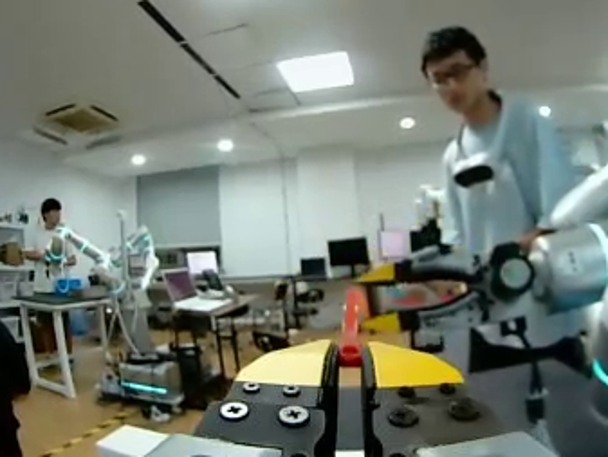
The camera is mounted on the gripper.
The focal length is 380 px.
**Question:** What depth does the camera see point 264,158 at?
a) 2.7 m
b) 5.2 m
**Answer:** b) 5.2 m

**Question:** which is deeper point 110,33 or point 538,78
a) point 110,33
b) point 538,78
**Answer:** b) point 538,78

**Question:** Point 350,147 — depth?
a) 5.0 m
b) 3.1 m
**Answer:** a) 5.0 m

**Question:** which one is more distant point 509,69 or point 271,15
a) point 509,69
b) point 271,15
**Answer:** a) point 509,69

